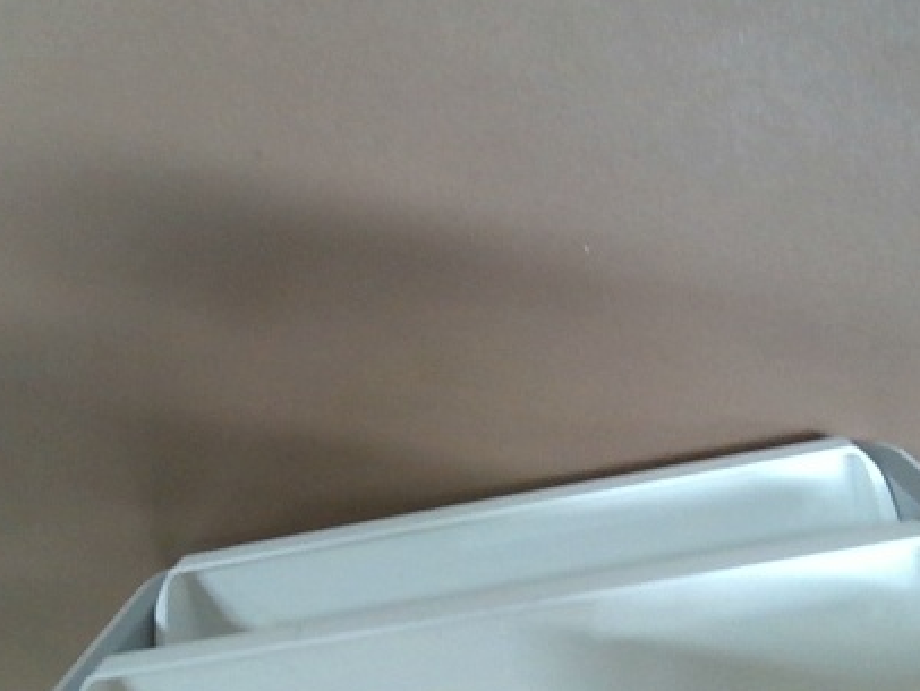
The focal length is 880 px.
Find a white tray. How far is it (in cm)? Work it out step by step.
Position in the image: (814, 488)
Edges: (160, 600), (881, 476)
Size in the image = sqrt((881 - 160)**2 + (600 - 476)**2) = 732 px
Actual size ~ 25.2 cm
Depth = focal length * actual size / size in the image = 880 * 25.2 / 732 = 30.3 cm
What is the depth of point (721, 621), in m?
0.238
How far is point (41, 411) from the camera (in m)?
0.331
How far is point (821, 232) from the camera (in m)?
0.287
